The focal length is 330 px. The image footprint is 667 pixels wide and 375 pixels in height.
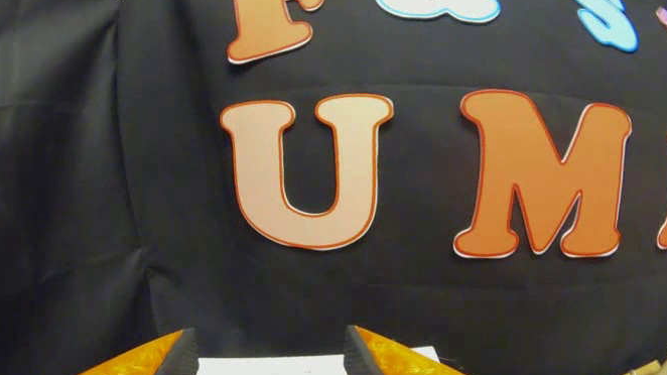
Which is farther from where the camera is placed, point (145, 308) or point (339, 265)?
point (145, 308)

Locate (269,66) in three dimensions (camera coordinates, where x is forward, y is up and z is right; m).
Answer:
(0.587, 0.274, -0.117)

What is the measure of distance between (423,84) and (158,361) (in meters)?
0.543

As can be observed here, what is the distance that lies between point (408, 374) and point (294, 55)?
0.603 m

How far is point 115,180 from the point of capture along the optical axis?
64.6 cm

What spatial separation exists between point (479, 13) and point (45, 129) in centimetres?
87.1

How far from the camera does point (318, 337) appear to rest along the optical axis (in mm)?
621

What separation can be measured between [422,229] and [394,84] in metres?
0.282

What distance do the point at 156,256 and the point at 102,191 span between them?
245 mm

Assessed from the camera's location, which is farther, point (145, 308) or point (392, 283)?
point (145, 308)

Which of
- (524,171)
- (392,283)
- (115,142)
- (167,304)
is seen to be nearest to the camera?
(524,171)

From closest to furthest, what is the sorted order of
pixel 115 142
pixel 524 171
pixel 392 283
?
pixel 524 171, pixel 392 283, pixel 115 142

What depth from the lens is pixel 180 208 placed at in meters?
0.696

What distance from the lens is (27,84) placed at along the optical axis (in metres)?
0.389

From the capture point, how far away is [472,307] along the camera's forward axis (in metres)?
0.521

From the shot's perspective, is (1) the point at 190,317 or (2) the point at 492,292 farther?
(1) the point at 190,317

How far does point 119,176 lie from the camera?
658 mm

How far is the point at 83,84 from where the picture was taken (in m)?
0.543

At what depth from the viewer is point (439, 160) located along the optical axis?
1.692 ft

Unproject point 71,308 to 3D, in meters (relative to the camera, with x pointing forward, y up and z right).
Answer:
(0.467, -0.297, -0.541)

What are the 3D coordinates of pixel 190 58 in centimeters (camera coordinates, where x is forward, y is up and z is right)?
(65.2, 35.2, -32.1)

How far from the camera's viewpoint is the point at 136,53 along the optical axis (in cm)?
64.3

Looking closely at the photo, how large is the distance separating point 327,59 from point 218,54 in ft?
0.843
